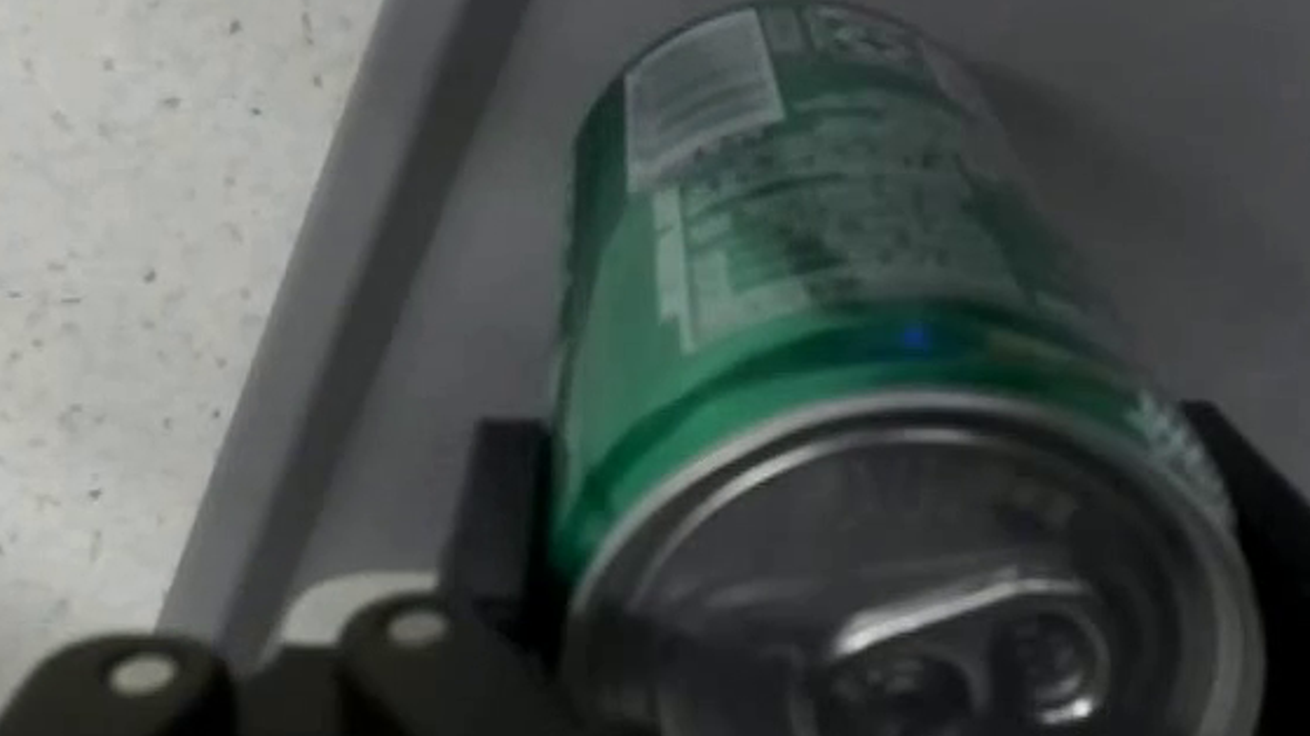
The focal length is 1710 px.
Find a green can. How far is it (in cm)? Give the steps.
Pixel: (891, 514)
Opposite edges: (557, 481), (1180, 416)
Apparent size = sqrt((1180 - 557)^2 + (481 - 416)^2) = 626 px
True size ≈ 5.0 cm
Distance = focal length * true size / apparent size = 1710 * 5.0 / 626 = 13.7 cm
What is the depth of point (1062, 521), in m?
0.132
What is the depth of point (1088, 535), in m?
0.132
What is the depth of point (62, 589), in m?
0.324
